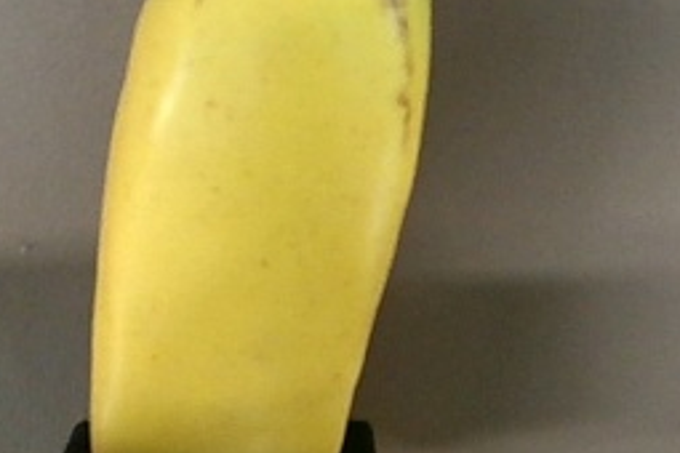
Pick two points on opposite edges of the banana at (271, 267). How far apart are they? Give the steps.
Actual size ~ 3.3 cm
Opposite edges: (100, 239), (382, 286)
Size in the image = sqrt((382 - 100)**2 + (286 - 239)**2) = 286 px
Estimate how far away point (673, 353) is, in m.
0.162
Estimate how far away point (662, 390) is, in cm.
16.6
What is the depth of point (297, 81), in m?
0.105
